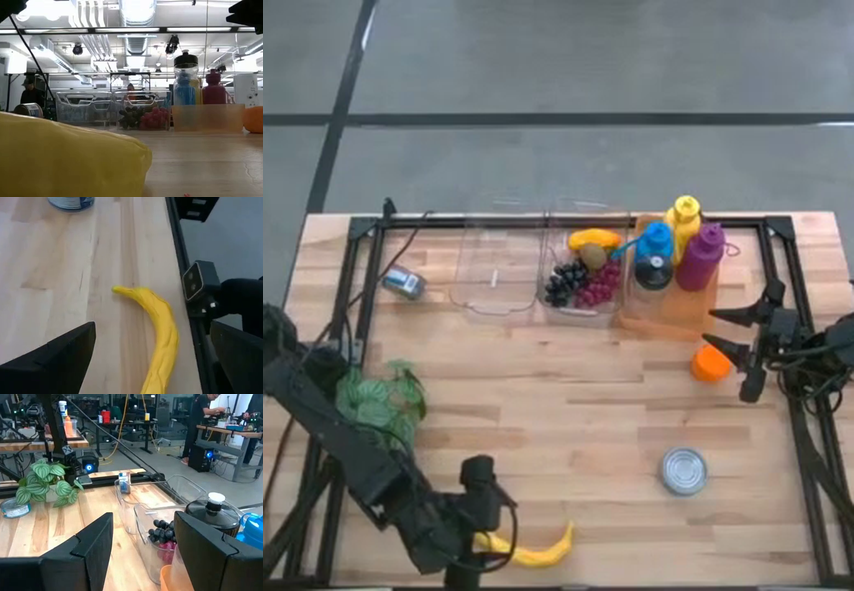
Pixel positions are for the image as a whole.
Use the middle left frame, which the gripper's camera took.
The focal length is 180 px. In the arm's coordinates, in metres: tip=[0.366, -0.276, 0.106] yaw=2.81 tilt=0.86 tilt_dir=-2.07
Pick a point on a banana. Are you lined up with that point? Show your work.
Banana: at (159, 331)
Where the gripper would land if lowered vertically: (128, 358)
Gap right in the picture ≈ 0.031 m
Gap up in the picture ≈ 0.027 m
Picture right, in the arm's axes = (cos(yaw), sin(yaw)) = (cos(2.81), sin(2.81)) = (-0.946, 0.326)
Picture up, in the arm's axes = (-sin(yaw), cos(yaw)) = (-0.326, -0.946)
Move = gap right × picture right + gap up × picture up = 0.031 × (-0.946, 0.326) + 0.027 × (-0.326, -0.946) = (-0.038, -0.015) m
Goal = tip + move = (0.366, -0.276) + (-0.038, -0.015) = (0.328, -0.291) m
Length of the move = √((-0.038)² + (-0.015)²) = 0.041 m
Lined up (within 0.02 m)? 0.041 ≥ 0.02, so no
